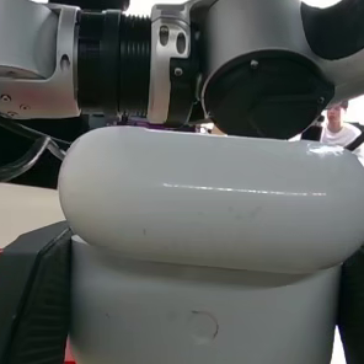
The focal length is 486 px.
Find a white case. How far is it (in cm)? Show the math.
Pixel: (213, 267)
Endpoints: (73, 258), (339, 281)
Size in pixels = sqrt((339 - 73)^2 + (281 - 258)^2) = 267 px
Real size ≈ 4.7 cm
Depth = focal length * real size / size in pixels = 486 * 4.7 / 267 = 8.6 cm
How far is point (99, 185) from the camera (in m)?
0.076
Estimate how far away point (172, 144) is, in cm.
8.0
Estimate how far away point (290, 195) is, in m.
0.073
